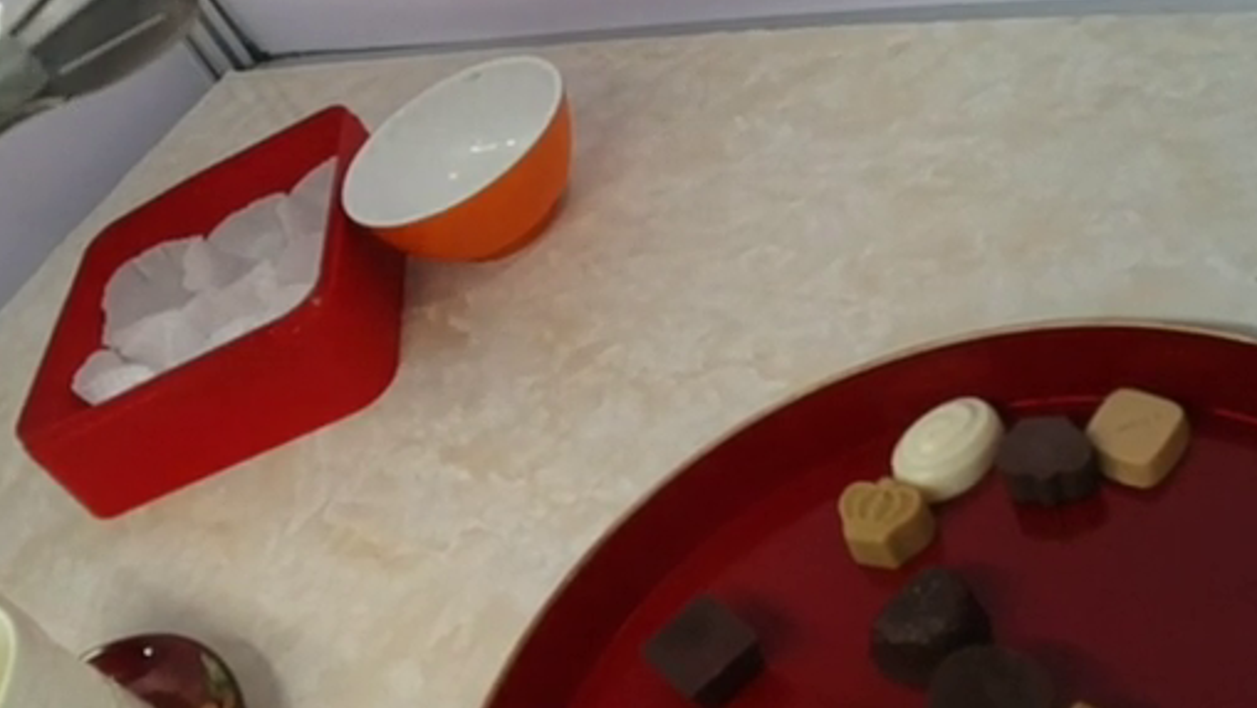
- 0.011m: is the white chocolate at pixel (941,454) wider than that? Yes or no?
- Yes.
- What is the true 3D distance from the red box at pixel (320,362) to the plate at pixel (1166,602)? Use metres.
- roughly 0.350m
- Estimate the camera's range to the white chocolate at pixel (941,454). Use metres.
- About 0.363m from the camera.
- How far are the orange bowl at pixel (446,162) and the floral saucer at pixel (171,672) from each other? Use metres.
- 0.276m or so.
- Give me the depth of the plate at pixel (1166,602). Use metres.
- Around 0.306m.
